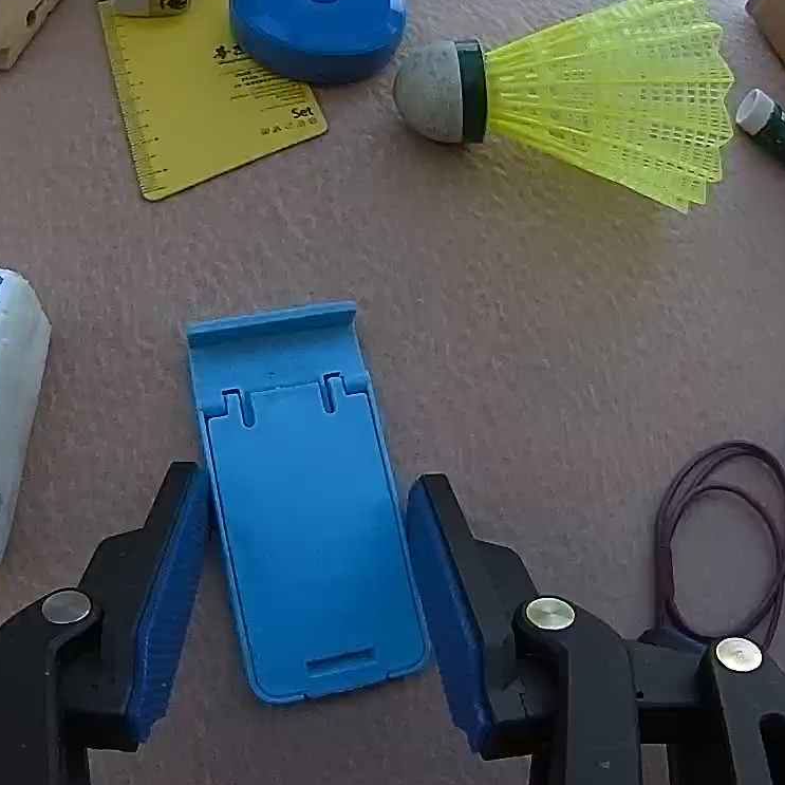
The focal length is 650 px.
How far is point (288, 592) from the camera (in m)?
0.12
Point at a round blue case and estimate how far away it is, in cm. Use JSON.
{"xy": [316, 14], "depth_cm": 16.1}
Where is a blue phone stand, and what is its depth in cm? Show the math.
Pixel: (305, 503)
Edges: (217, 518), (396, 484)
Span in pixels = √((396 - 217)² + (518 - 484)²) = 182 px
Actual span ≈ 3.6 cm
Distance = focal length · actual span / span in pixels = 650 · 3.6 / 182 = 12.9 cm
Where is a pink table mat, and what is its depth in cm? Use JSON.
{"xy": [517, 281], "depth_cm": 15.1}
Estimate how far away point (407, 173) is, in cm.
16.0
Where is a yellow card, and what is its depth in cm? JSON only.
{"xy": [210, 91], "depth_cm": 16.3}
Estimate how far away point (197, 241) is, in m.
0.15
